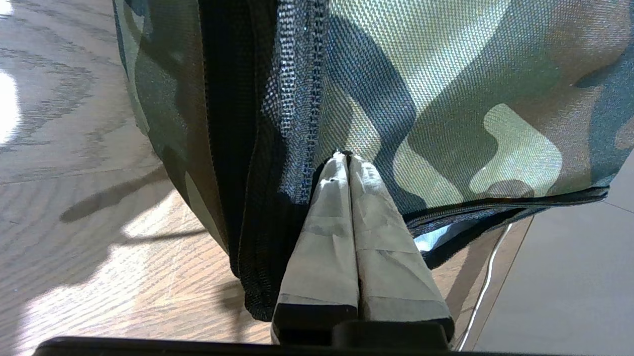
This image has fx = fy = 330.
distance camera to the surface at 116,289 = 255 millimetres.
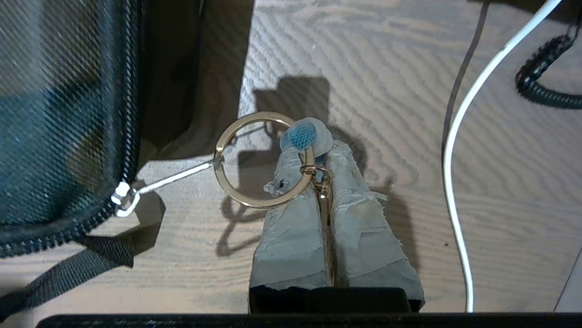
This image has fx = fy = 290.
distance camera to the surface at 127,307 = 276 millimetres.
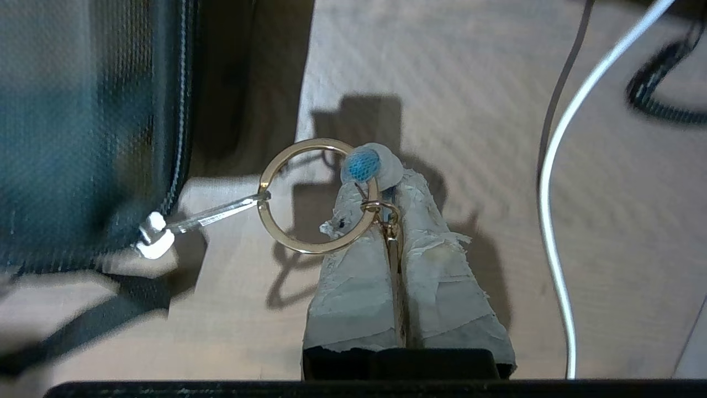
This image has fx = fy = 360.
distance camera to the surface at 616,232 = 321 millimetres.
